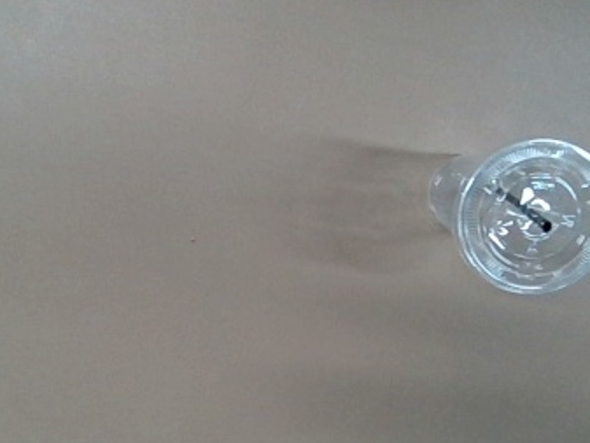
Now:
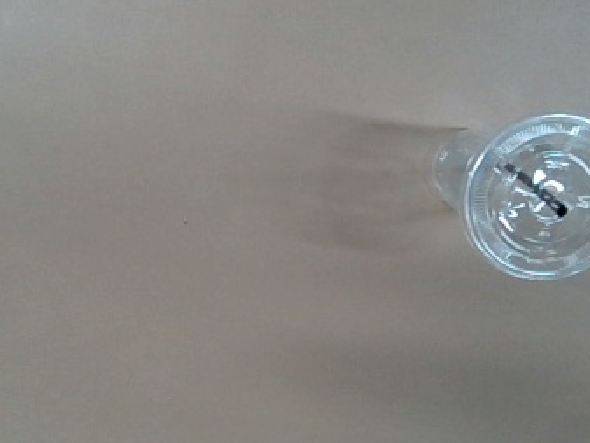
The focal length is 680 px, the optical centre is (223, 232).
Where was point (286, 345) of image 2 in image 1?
[288, 360]
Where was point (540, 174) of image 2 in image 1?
[527, 193]
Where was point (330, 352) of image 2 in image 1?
[330, 367]
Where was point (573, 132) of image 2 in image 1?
[558, 155]
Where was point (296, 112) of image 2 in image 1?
[299, 138]
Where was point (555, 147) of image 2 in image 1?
[542, 170]
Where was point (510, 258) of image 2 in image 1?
[500, 273]
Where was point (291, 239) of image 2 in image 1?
[294, 257]
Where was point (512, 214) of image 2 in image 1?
[502, 232]
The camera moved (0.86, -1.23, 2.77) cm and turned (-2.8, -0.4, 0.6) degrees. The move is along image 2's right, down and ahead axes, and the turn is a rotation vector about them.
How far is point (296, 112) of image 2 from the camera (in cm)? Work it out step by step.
Same point in image 1: (299, 138)
Lens distortion: small
Corrected for the turn = (299, 138) rotated by (2.8, 0.4, -0.6) degrees = (303, 103)
Shift in y = 103 - 112 = -9 px, too small to triangulate
Depth ≈ 52.4 cm
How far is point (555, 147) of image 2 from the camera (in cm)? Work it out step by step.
Same point in image 1: (542, 170)
Lens distortion: small
Corrected for the turn = (542, 170) rotated by (2.8, 0.4, -0.6) degrees = (549, 133)
Shift in y = 133 - 147 = -14 px
Pixels from centre = 133 - 232 = -99 px
Depth = (focal length × move down - pixels from centre × move ahead) / shift = (680 × (-1.23) - (-99) × 2.77) / (-14) = (-836.4 - (-274.23)) / (-14) = -562.17 / (-14) = 40.2 cm
